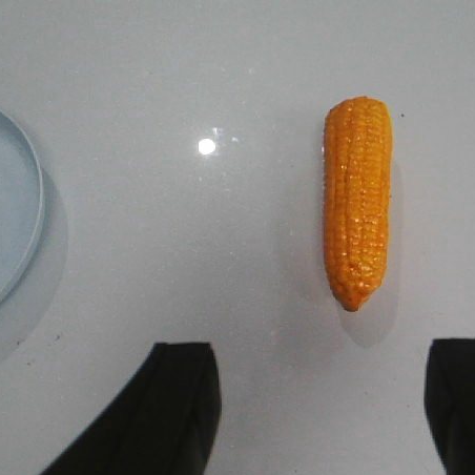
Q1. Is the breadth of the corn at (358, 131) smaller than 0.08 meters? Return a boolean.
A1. true

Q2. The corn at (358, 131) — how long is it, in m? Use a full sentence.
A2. The real-world length of the corn at (358, 131) comes to approximately 0.131 meters.

